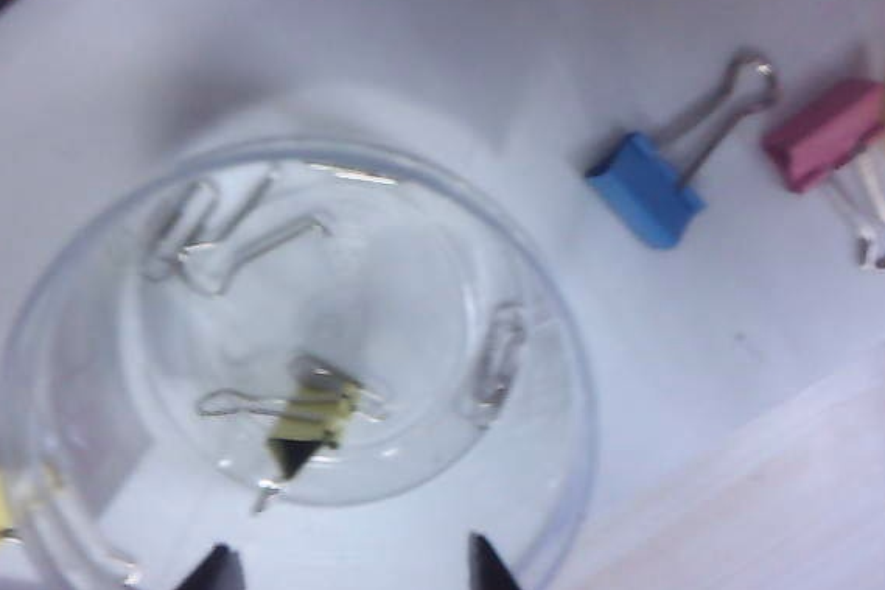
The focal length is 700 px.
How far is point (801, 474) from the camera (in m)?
0.261
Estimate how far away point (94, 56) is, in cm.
16.0
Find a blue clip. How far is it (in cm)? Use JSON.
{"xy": [650, 196], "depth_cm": 16.6}
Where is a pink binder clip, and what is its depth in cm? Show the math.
Position in the image: (834, 128)
Endpoints: (812, 105), (850, 158)
Apparent span = sqrt((850 - 812)^2 + (158 - 105)^2) = 65 px
Physical span ≈ 1.6 cm
Depth = focal length * physical span / apparent span = 700 * 1.6 / 65 = 17.2 cm
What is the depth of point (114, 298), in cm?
17.3
